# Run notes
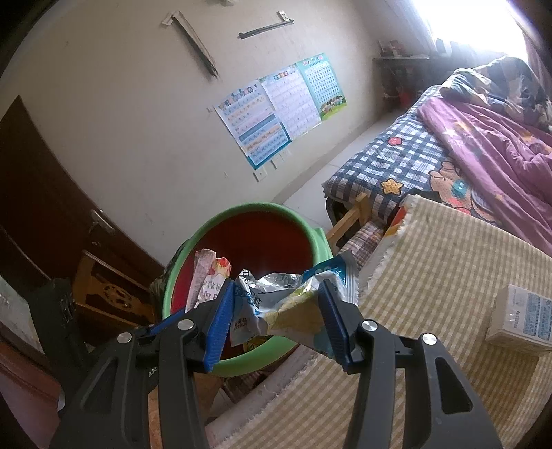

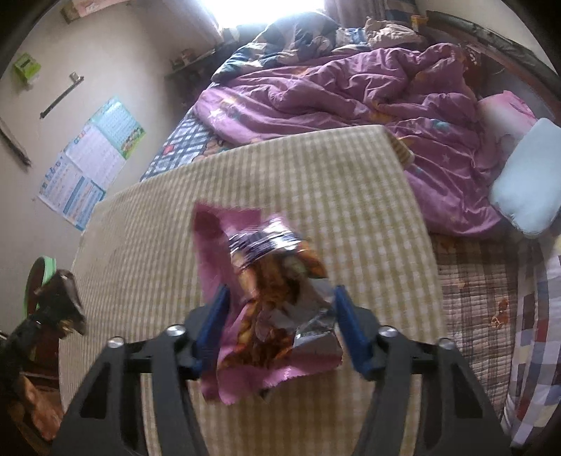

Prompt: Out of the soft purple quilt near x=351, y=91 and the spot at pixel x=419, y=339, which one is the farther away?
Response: soft purple quilt near x=351, y=91

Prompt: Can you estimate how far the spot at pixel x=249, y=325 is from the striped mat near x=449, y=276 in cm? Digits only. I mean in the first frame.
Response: 22.1

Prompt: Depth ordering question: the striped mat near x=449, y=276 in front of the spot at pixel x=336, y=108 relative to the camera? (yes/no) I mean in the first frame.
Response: Yes.

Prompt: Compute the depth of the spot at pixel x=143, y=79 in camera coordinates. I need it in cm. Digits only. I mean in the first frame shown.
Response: 83.6

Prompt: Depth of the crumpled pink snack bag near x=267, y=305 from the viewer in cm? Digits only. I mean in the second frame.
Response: 10.0

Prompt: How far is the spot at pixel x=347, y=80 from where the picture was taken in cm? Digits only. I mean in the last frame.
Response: 71.4

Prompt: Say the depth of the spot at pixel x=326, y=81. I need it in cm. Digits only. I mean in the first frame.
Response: 150.8

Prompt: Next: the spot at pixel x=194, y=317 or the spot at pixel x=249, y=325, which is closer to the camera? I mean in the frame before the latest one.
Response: spot at pixel x=194, y=317

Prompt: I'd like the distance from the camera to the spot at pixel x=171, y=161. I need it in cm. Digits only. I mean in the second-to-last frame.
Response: 118.5

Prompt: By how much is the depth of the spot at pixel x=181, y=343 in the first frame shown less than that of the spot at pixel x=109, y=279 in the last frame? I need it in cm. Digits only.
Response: 15.2

